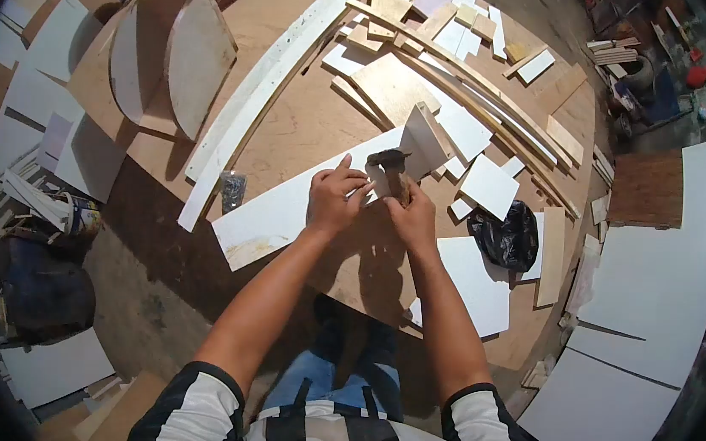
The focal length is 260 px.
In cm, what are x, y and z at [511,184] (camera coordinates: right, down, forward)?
(42.1, -8.7, 59.7)

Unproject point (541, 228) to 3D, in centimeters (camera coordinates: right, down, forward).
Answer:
(53.9, 3.5, 60.9)

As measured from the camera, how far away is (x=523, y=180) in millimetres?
619

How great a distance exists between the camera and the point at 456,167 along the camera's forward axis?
61.5 centimetres

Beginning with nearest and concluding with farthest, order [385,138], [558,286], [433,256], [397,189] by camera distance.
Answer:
[433,256], [397,189], [385,138], [558,286]

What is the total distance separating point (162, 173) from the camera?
601mm

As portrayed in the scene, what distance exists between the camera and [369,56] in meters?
0.609

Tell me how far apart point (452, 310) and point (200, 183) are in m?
0.624

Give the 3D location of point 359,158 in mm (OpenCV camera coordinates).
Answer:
(12, -121, 498)

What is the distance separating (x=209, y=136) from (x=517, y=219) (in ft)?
2.767

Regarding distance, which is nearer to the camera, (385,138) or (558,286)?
(385,138)

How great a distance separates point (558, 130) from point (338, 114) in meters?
0.717

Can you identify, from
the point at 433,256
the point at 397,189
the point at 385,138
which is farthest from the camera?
the point at 385,138

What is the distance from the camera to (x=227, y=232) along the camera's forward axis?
49.5 centimetres

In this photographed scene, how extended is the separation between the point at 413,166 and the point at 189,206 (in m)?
0.543

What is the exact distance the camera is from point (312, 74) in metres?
0.632

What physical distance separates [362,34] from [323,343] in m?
1.211

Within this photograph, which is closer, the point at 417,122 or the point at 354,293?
the point at 417,122

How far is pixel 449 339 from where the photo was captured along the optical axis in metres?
0.353

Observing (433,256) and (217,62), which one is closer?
(433,256)

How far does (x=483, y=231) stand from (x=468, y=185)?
0.123 m

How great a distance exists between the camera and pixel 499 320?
56.6cm

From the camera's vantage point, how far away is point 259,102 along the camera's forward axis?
1.921 feet
